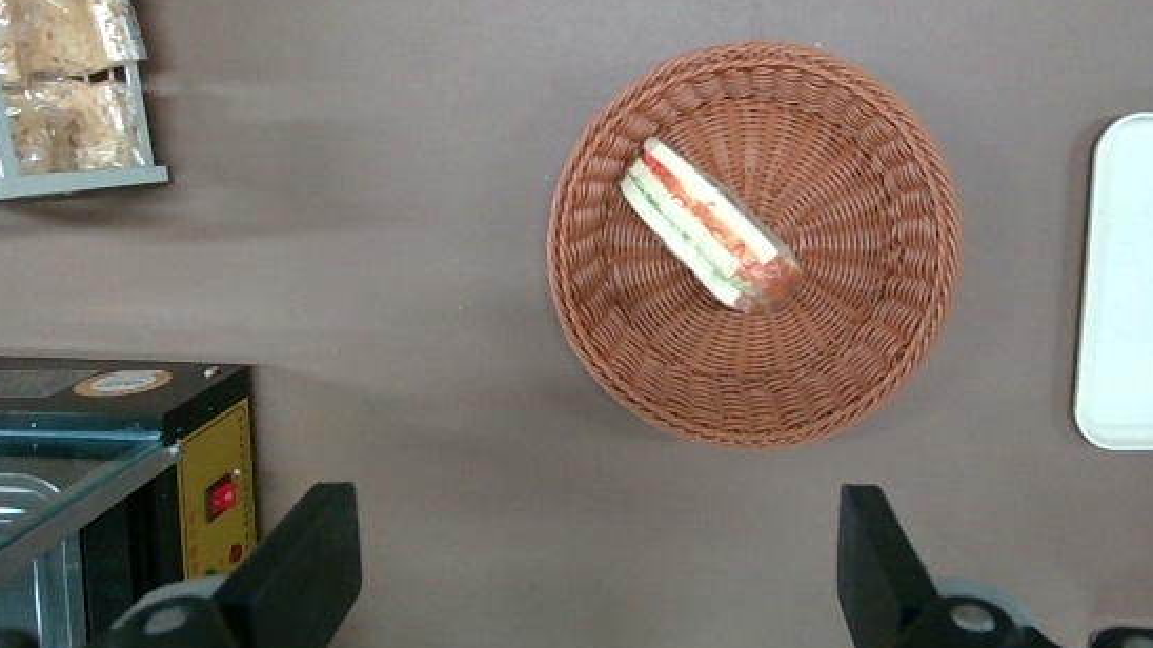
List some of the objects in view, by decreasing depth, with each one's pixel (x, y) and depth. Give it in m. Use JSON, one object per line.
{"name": "brown wicker basket", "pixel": [819, 148], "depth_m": 0.610}
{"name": "packaged bread", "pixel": [733, 253], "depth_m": 0.513}

